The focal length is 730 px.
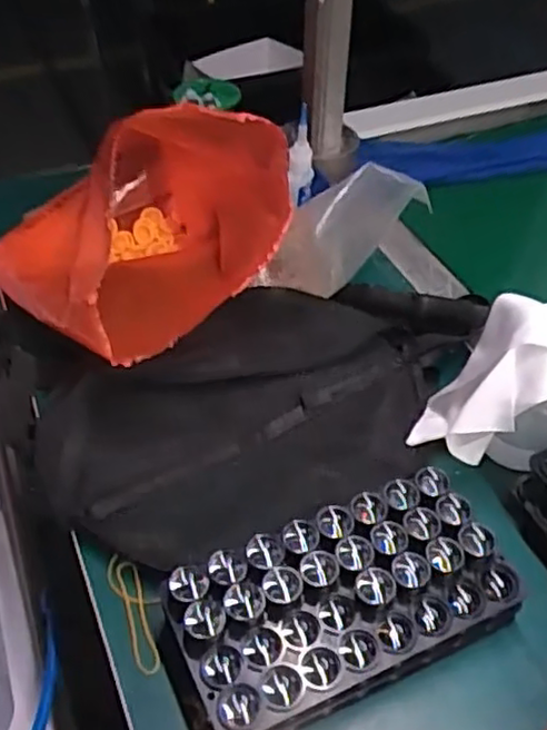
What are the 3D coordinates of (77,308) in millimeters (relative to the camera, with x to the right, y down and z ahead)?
(-126, -36, 472)

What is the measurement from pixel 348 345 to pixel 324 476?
0.114 m

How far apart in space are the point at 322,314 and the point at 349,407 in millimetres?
99

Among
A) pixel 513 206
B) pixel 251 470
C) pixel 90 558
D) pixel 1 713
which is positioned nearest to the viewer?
pixel 90 558

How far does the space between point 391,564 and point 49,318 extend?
30.6cm

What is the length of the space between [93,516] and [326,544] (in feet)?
0.523

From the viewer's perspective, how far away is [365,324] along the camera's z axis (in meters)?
0.582

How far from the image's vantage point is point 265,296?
1.977 ft

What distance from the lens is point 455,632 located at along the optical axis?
39.8 centimetres

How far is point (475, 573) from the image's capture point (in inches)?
16.55

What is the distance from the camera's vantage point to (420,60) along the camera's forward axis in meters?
1.326

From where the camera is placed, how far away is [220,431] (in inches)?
20.40

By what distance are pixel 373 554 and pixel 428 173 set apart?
19.50 inches

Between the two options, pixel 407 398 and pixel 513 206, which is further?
pixel 513 206

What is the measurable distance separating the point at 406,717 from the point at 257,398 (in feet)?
0.770

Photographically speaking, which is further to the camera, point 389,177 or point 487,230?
point 487,230

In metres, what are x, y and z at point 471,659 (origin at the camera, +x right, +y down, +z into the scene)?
(0.118, 0.175, 0.422)

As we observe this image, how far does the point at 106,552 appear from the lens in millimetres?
462

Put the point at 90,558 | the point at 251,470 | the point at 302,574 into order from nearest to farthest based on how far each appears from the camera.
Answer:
the point at 302,574
the point at 90,558
the point at 251,470

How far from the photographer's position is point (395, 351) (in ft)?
1.877

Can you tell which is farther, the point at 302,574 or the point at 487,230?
the point at 487,230

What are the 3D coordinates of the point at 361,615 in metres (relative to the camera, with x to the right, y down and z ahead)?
(0.050, 0.141, 0.401)

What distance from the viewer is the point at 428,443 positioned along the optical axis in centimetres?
52.1
